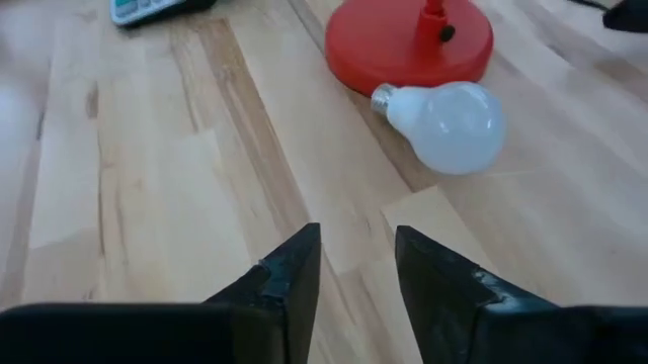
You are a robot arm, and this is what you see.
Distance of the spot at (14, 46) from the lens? Roughly 34.4cm
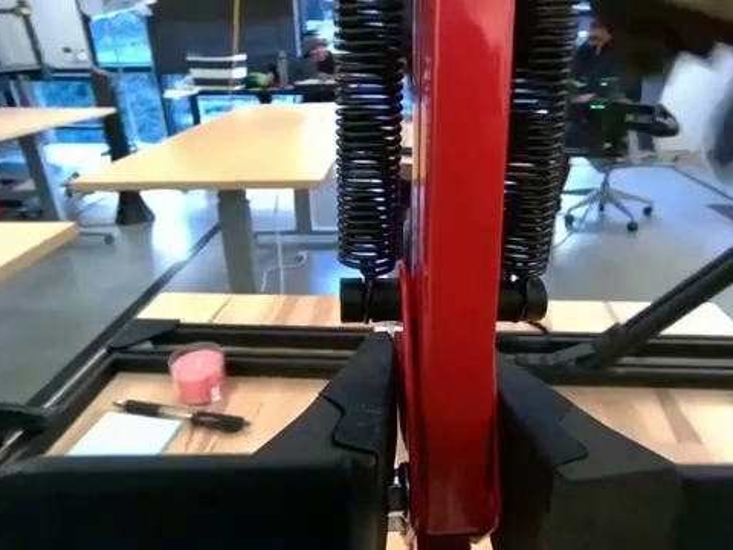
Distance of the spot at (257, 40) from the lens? Roughly 348.1cm
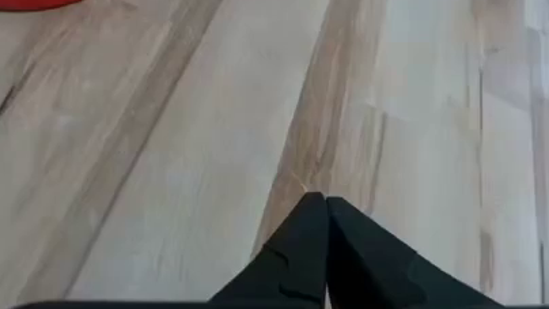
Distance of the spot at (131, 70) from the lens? Roughly 24.5cm
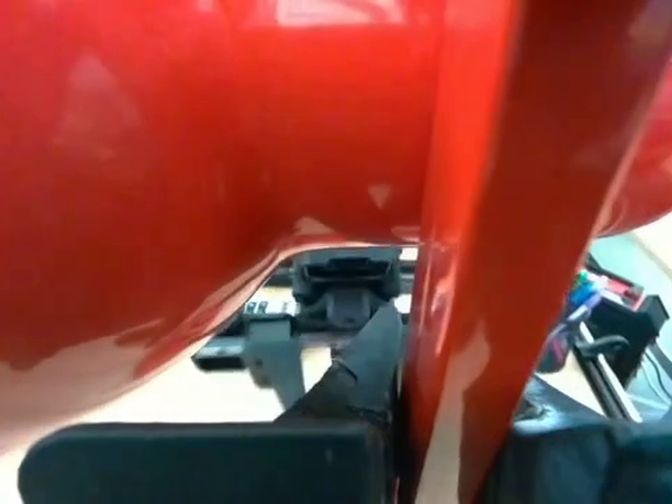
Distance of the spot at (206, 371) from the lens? Roughly 60.9cm
